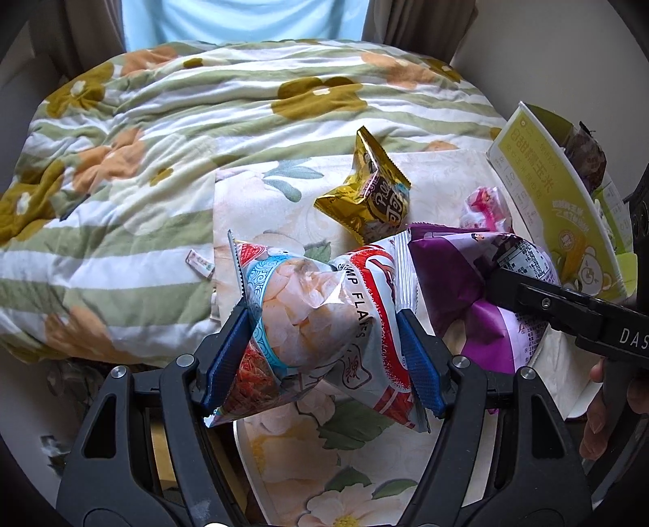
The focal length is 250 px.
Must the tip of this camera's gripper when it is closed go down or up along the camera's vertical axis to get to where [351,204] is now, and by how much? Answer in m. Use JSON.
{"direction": "up", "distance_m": 0.068}

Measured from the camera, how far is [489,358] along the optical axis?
0.318ft

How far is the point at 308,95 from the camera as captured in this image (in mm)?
593

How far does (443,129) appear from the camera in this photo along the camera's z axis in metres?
0.66

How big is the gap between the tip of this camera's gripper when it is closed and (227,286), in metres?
0.10

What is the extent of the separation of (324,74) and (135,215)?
0.66 m

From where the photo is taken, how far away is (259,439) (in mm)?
146

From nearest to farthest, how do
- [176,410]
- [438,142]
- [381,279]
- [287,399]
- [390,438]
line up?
[176,410], [287,399], [381,279], [390,438], [438,142]

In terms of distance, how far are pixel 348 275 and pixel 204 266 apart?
1.194 feet

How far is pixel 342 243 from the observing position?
0.23m

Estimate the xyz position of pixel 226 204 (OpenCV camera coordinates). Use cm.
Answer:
(-9.7, -4.3, 23.1)

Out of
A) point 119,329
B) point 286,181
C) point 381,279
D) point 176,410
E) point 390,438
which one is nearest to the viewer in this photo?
point 176,410

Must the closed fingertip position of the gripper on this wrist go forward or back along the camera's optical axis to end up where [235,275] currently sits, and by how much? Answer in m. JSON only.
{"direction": "forward", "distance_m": 0.070}

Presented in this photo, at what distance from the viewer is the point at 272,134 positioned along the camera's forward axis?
20.63 inches

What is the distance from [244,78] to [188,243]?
1.715ft

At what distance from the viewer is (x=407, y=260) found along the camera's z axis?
0.436 feet

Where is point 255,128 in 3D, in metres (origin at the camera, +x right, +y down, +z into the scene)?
(-0.164, -0.284, 0.528)

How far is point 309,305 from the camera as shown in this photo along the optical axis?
0.10 m

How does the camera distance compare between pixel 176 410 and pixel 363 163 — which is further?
pixel 363 163

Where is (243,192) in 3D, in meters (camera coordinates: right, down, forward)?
(-0.082, -0.056, 0.240)

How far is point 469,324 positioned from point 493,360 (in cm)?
2.8

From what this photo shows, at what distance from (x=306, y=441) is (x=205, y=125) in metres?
0.65

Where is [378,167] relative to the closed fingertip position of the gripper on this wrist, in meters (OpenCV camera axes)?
(0.045, -0.104, 0.071)

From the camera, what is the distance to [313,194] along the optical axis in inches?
9.81

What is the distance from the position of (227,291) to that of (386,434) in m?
0.18

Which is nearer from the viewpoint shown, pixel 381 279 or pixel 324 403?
pixel 381 279

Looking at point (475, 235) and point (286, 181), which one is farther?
point (286, 181)
